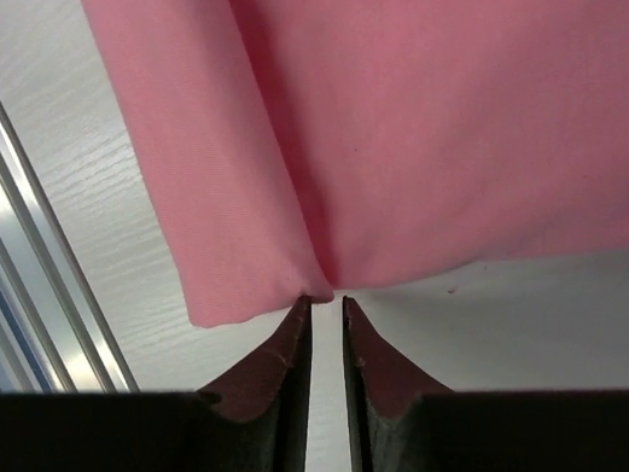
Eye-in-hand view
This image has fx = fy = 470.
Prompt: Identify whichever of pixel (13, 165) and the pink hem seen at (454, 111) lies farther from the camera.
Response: pixel (13, 165)

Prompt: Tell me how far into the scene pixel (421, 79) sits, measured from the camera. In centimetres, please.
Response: 13.3

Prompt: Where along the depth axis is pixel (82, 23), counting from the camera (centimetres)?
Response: 18.2

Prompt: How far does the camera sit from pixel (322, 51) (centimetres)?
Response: 14.3

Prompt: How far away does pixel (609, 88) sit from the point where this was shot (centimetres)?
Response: 11.2

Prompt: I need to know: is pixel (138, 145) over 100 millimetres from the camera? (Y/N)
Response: Y

